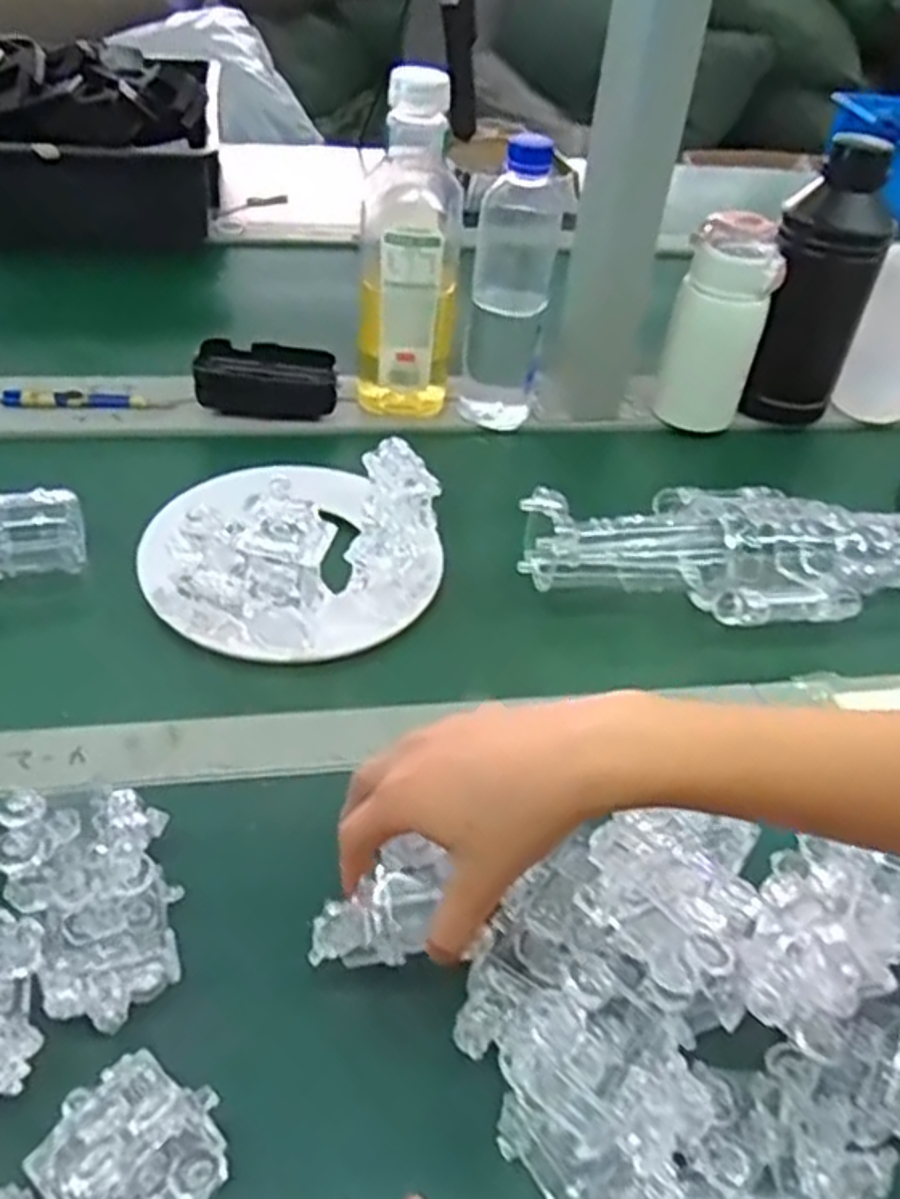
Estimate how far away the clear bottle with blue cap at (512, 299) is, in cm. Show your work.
Edges: (533, 133), (487, 431)
Actual size ~ 23.3 cm
Size in pixels = sqrt((533 - 487)**2 + (431 - 133)**2) = 302 px
Focal length ~ 950 px
Distance = focal length * actual size / size in pixels = 950 * 23.3 / 302 = 73.3 cm
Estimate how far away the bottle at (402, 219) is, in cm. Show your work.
Edges: (418, 66), (407, 418)
Actual size ~ 26.5 cm
Size in pixels = sqrt((418 - 407)**2 + (418 - 66)**2) = 352 px
Distance = focal length * actual size / size in pixels = 950 * 26.5 / 352 = 71.5 cm
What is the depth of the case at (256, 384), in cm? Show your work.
Edges: (192, 374), (337, 388)
Actual size ~ 11.6 cm
Size in pixels = sqrt((337 - 192)**2 + (388 - 374)**2) = 146 px
Distance = focal length * actual size / size in pixels = 950 * 11.6 / 146 = 75.5 cm
